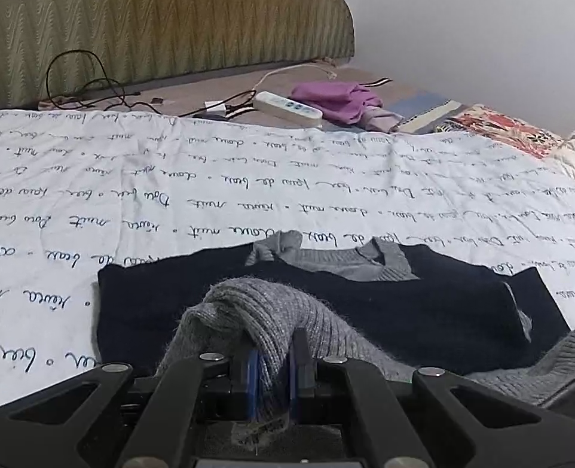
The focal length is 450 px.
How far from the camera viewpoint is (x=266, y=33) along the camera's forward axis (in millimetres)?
1513

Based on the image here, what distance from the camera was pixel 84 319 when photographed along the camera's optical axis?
32.3cm

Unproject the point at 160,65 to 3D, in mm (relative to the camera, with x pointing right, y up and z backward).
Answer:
(-355, 474, -1157)

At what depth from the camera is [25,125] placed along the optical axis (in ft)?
2.06

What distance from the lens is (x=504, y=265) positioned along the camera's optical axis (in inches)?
19.90

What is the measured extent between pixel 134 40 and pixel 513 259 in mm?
1016

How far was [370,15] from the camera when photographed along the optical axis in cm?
211.9

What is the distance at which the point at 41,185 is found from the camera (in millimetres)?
490

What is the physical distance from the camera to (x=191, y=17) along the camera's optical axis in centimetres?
117.9

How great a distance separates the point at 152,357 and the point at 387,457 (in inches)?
9.85

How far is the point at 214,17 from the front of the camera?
1.26m

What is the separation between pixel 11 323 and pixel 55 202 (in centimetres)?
20.5

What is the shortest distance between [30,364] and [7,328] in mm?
44

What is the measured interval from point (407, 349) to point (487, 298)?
0.11 m

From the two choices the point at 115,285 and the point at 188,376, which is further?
the point at 115,285

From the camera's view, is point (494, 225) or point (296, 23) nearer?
point (494, 225)

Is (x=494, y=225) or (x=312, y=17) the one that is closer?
(x=494, y=225)

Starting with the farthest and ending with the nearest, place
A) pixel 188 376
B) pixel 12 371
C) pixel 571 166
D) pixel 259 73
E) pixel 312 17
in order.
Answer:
pixel 312 17
pixel 259 73
pixel 571 166
pixel 12 371
pixel 188 376

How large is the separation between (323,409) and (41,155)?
0.61 m

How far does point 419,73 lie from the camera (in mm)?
2104

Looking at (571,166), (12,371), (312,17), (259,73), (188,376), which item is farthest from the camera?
(312,17)

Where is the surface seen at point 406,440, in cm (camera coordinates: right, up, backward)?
(2.0, -3.4, -6.6)

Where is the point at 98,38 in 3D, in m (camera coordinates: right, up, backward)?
(-0.457, 0.475, -0.941)
